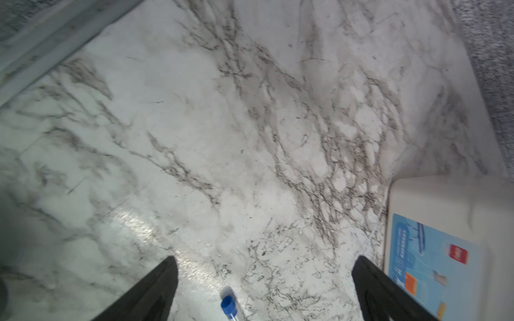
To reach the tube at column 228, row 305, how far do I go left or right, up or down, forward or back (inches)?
left 1.6, then down 5.8, then forward 2.3
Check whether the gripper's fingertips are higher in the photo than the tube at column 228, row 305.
yes
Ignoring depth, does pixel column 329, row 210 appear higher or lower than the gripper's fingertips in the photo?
higher
